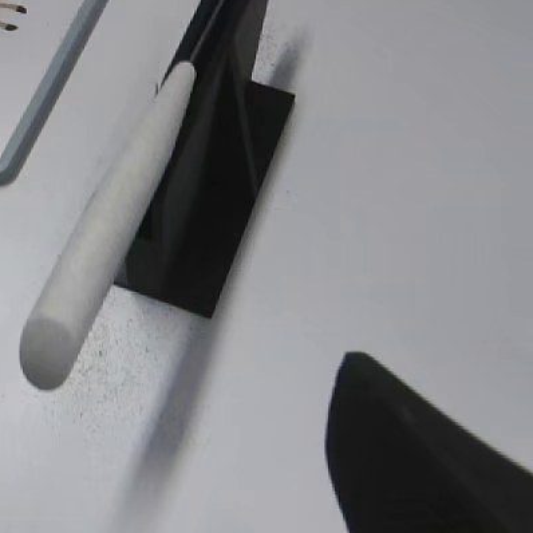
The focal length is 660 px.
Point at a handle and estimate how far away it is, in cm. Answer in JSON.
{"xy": [63, 316], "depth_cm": 19.9}
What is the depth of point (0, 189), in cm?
38.5
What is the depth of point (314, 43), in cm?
42.7
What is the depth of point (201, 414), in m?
0.338
